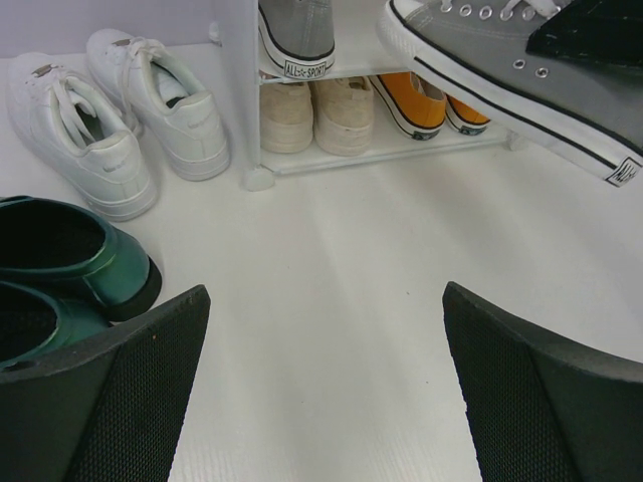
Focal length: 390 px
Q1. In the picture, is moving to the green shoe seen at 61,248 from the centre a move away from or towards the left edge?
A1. towards

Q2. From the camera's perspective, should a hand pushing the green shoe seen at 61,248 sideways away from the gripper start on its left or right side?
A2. right

